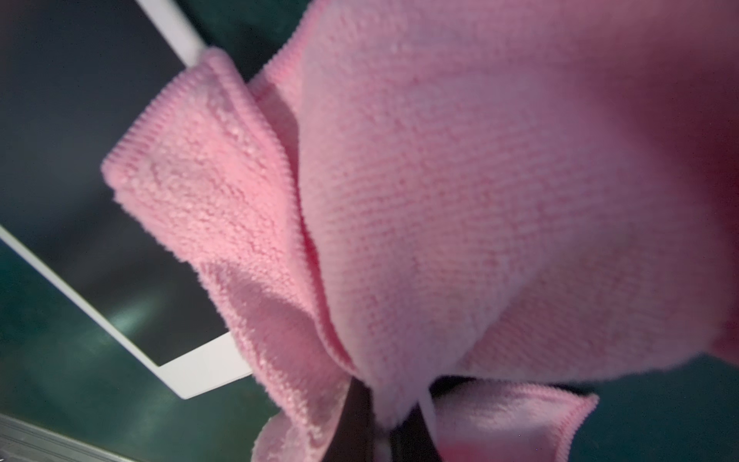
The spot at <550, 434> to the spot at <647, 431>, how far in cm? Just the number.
4.5

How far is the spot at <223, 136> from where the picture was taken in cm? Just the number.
7.5

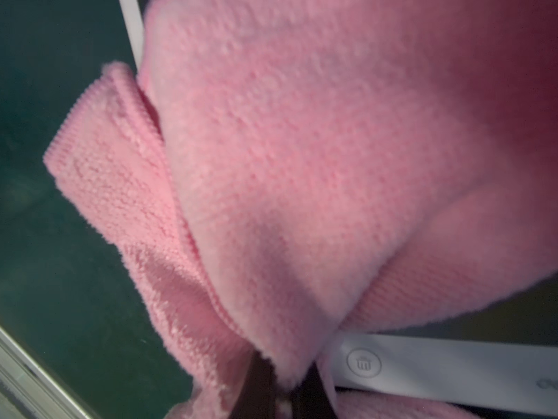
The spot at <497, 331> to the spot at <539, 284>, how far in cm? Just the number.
2.0

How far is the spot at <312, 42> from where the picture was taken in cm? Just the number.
5.4

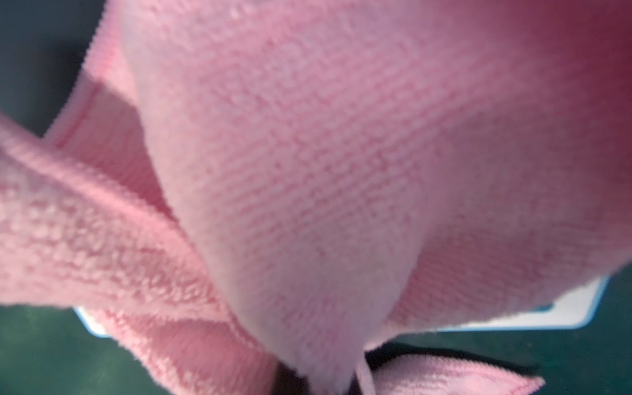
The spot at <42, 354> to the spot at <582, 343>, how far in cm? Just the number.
24.2

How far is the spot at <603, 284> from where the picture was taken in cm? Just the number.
10.4

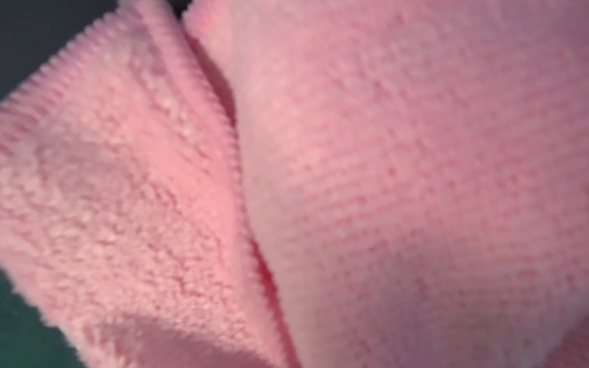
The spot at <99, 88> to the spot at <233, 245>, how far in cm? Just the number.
4.0

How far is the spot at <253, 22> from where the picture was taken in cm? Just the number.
7.2

